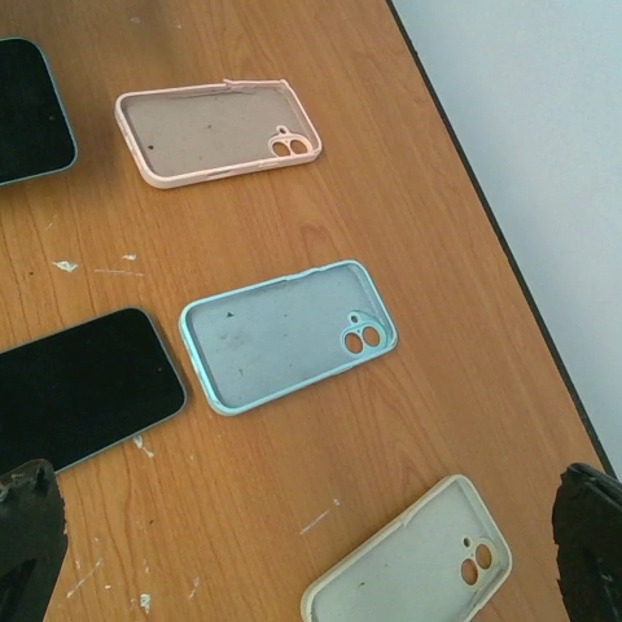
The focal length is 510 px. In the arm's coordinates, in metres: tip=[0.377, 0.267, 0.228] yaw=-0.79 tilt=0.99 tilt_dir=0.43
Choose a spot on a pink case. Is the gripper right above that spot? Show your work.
Pink case: at (192, 135)
Where the gripper would land: (125, 513)
Offset right in the picture ~ 0.012 m
Offset up in the picture ~ 0.260 m
Picture right, in the arm's axes = (cos(yaw), sin(yaw)) = (cos(-0.79), sin(-0.79)) = (0.704, -0.710)
Picture up, in the arm's axes = (-sin(yaw), cos(yaw)) = (0.710, 0.704)
Move = offset right * picture right + offset up * picture up = 0.012 * (0.704, -0.710) + 0.260 * (0.710, 0.704) = (0.193, 0.175) m
New position = tip + move = (0.377, 0.267) + (0.193, 0.175) = (0.570, 0.442) m
Length of the move = sqrt(0.193**2 + 0.175**2) = 0.261 m
Lined up (within 0.02 m)? 0.261 >= 0.02, so no
